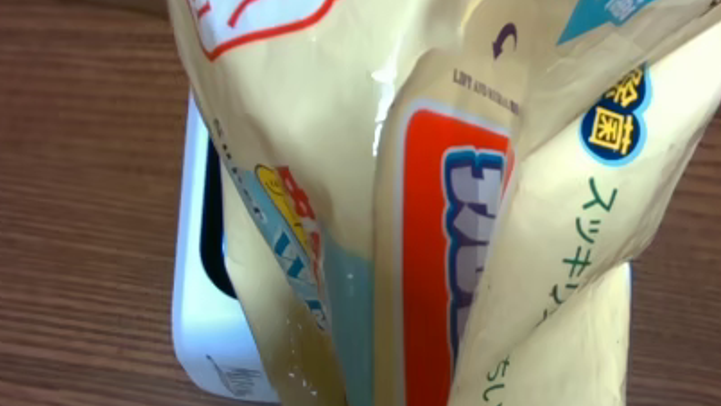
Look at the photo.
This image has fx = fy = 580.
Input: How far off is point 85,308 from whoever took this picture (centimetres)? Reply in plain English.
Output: The camera is separated from point 85,308 by 22.8 centimetres.
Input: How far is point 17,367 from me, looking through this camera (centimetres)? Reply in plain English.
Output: Seen from the camera, point 17,367 lies at a depth of 21.9 centimetres.
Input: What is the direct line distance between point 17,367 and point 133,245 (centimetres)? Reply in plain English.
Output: distance from point 17,367 to point 133,245 is roughly 6.0 centimetres
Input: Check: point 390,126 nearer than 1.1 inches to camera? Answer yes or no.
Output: no
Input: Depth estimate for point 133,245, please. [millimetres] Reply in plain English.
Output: The distance from the camera to point 133,245 is 239 millimetres.
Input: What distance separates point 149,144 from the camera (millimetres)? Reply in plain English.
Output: The depth of point 149,144 is 257 millimetres.
